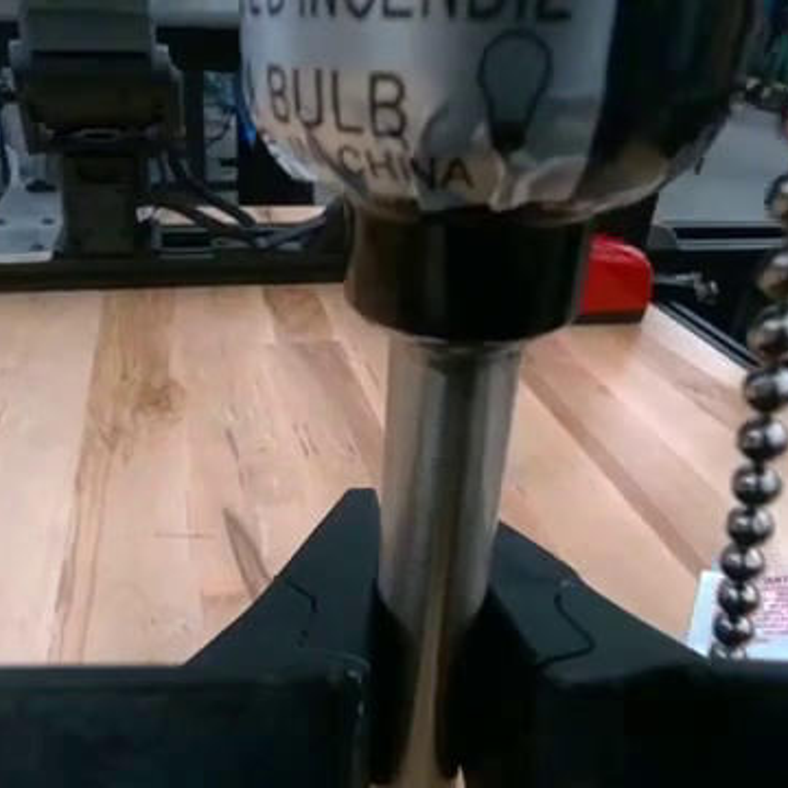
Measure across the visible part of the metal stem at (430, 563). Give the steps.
True size ≈ 1.1 cm
Edges: (381, 560), (488, 567)
Size in the image = √((488 - 381)² + (567 - 560)²) = 107 px
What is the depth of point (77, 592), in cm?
23.5
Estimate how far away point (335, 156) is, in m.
0.056
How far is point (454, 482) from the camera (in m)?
0.066
